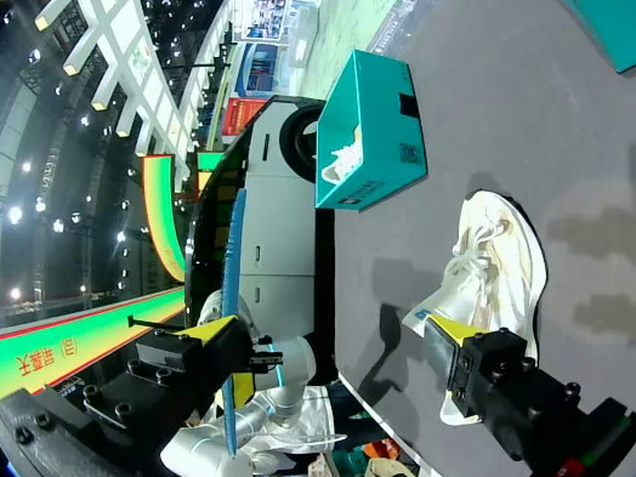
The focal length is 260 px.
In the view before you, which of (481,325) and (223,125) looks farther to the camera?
(223,125)

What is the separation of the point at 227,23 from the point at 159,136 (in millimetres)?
4610

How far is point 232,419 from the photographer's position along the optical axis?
0.610 ft

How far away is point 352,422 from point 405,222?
3.375ft

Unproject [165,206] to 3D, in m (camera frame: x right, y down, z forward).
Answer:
(-3.925, -0.769, 5.764)

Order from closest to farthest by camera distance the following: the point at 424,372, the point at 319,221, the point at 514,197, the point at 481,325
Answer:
the point at 481,325
the point at 514,197
the point at 424,372
the point at 319,221

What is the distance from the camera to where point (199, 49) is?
593.0 cm

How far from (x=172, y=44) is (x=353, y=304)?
889.5cm

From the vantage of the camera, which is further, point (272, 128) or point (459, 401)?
point (272, 128)

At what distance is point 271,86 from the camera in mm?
6314

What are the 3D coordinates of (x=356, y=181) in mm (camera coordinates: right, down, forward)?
(78, -118, 518)

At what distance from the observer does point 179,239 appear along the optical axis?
584.0 centimetres

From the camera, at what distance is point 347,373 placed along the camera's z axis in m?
0.86

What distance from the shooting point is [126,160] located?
5126 millimetres

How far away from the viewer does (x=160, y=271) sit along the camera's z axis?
19.572 feet

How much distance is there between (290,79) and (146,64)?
4222mm

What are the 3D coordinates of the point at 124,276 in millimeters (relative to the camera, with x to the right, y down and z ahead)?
(-5171, 1051, 5395)

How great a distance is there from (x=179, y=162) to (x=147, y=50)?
354.7 cm

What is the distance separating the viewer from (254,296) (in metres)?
2.52

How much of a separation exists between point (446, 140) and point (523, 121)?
0.17m

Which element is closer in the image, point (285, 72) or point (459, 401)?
point (459, 401)

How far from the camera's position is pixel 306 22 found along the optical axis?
14.785ft

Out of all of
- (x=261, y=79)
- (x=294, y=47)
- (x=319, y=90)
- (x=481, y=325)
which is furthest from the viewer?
(x=261, y=79)
